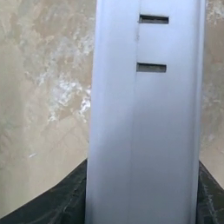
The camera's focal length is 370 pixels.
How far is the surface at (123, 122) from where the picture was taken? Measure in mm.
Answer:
101
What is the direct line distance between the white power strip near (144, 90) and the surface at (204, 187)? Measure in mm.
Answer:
33
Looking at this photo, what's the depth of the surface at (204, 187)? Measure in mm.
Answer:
105
